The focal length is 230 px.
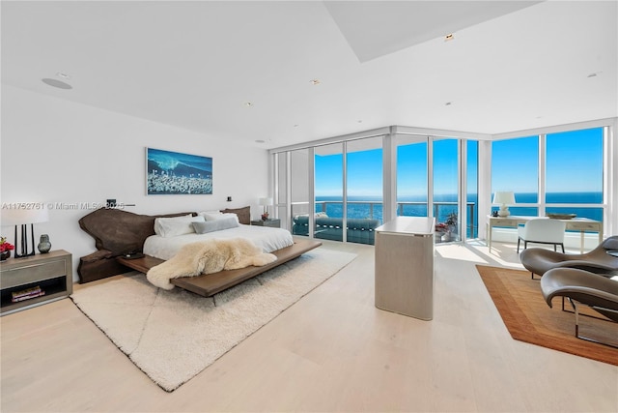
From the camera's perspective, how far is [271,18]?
1756 mm

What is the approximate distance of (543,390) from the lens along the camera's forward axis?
1416 mm

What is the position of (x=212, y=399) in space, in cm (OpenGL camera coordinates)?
(-58, -117, -137)

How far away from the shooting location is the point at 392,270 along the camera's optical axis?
2.40 meters

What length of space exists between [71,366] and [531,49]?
15.6 feet

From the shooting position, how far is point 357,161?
555 cm

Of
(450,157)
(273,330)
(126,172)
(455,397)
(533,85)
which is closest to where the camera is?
(455,397)

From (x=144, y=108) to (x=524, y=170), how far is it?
7959 millimetres

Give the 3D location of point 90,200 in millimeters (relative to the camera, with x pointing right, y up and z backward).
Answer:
(-3341, 88, -3438)

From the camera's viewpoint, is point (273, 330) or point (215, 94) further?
point (215, 94)

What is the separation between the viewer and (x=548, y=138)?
199 inches

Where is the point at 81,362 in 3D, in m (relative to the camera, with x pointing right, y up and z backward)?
(-1.71, -1.17, -1.69)

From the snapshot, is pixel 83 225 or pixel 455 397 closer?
pixel 455 397

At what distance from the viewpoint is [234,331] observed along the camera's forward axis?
6.67 ft

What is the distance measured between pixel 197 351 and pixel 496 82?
14.3 ft

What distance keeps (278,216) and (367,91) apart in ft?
15.1

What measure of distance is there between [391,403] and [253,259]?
216cm

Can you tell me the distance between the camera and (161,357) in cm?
172

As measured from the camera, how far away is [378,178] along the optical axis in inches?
206

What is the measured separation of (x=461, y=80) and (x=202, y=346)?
3.95 metres

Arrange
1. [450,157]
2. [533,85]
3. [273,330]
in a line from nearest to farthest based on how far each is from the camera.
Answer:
[273,330] → [533,85] → [450,157]

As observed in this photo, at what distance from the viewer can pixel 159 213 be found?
4305 mm

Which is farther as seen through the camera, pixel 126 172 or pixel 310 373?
pixel 126 172
